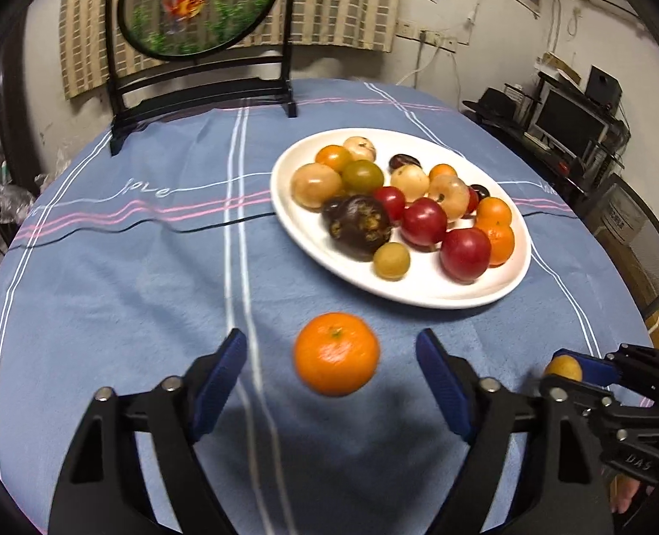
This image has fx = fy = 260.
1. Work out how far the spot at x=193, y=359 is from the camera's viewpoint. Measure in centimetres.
13.9 centimetres
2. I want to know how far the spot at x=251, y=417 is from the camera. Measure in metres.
0.124 metres
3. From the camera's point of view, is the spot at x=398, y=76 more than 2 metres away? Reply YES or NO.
NO
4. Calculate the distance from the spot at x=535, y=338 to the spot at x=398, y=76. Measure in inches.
48.5 inches
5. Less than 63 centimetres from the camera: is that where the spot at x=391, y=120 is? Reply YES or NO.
YES
